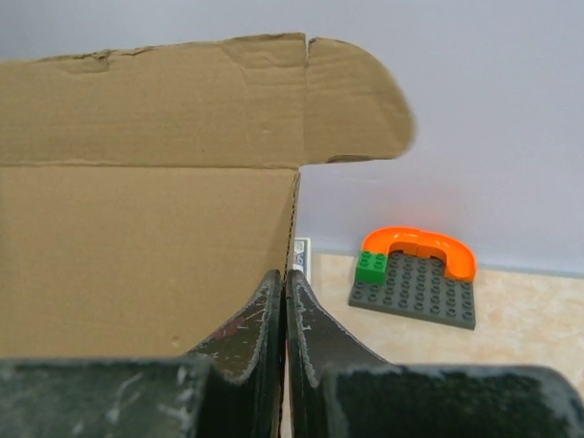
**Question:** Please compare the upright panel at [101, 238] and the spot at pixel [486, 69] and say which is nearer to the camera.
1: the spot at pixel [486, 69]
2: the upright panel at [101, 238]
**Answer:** 2

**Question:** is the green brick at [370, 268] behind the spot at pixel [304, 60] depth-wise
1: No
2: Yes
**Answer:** 2

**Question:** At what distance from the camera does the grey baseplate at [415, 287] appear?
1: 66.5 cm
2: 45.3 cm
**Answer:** 2

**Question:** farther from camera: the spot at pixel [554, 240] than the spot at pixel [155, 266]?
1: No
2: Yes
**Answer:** 2

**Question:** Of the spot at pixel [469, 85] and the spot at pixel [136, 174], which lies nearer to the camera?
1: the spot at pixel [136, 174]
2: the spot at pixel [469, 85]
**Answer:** 1

